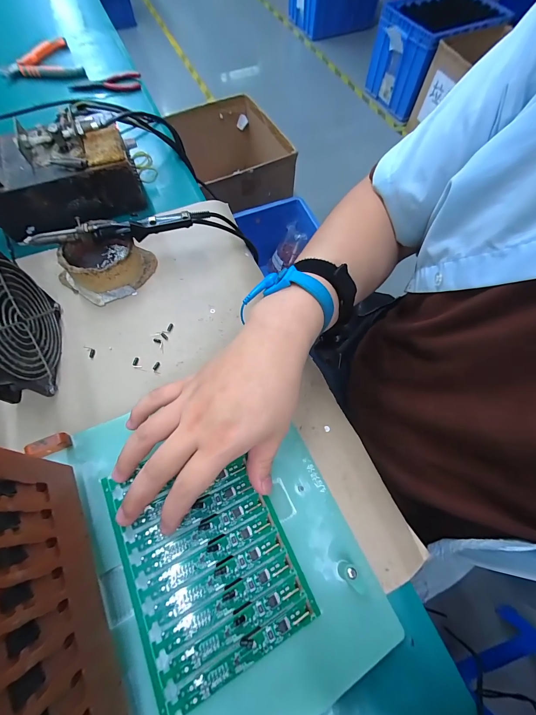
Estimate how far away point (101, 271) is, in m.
0.335
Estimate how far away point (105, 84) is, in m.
0.538
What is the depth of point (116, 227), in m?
0.330
